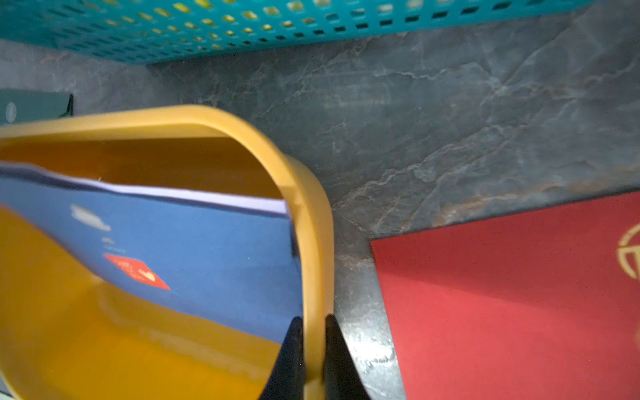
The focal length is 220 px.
<question>What's the z-distance of the spot at pixel (397, 87) from the camera?
(A) 25 centimetres
(B) 12 centimetres</question>
<answer>B</answer>
<question>At what distance from the camera does the spot at pixel (350, 324) appear?
(A) 8 centimetres
(B) 14 centimetres
(C) 40 centimetres
(D) 23 centimetres</question>
<answer>B</answer>
<question>Compare the depth of the spot at pixel (385, 195) and the spot at pixel (365, 22). Which is farther?
(A) the spot at pixel (365, 22)
(B) the spot at pixel (385, 195)</question>
<answer>B</answer>
<question>Length of the straight line joining the spot at pixel (385, 195) and the spot at pixel (350, 324)?
(A) 12 centimetres
(B) 8 centimetres</question>
<answer>B</answer>
<question>Does the spot at pixel (477, 316) lie beyond 16 centimetres of the camera?
(A) No
(B) Yes</question>
<answer>A</answer>
<question>Guess how far the spot at pixel (478, 139) is from the lens.
(A) 11 centimetres
(B) 5 centimetres</question>
<answer>A</answer>
